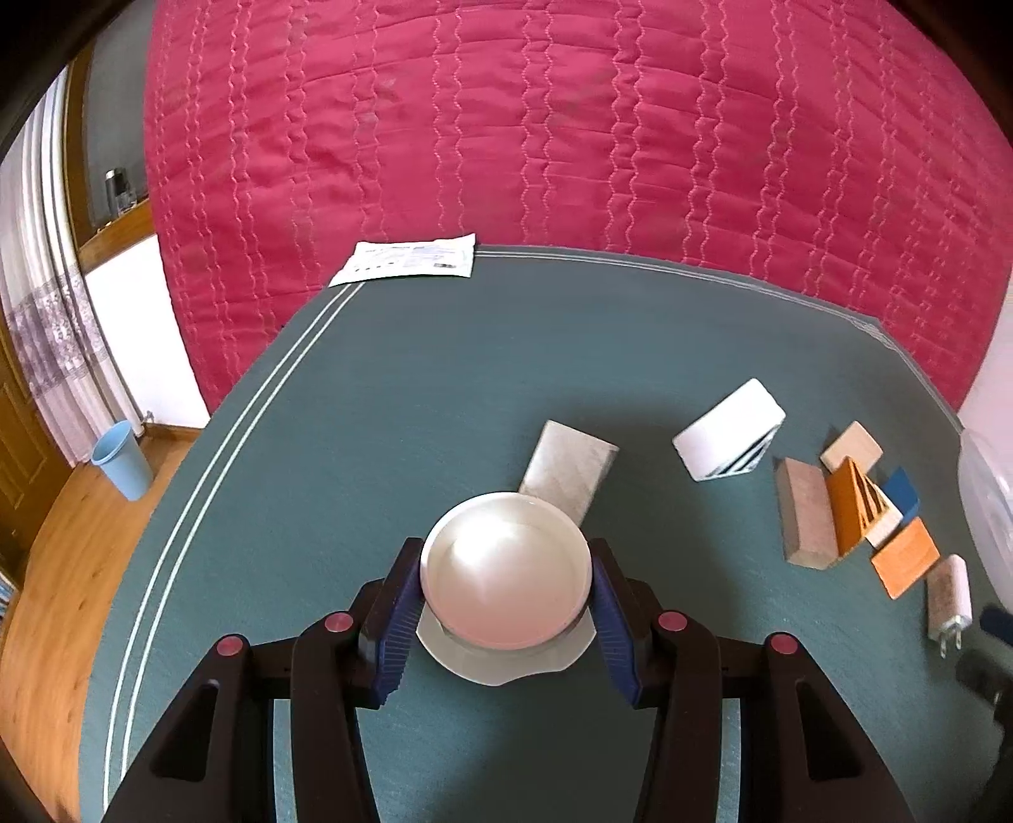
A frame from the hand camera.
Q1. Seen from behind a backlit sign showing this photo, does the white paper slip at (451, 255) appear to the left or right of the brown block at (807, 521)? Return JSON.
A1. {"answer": "right"}

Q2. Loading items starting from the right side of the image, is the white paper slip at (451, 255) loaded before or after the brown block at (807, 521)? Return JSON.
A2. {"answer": "after"}

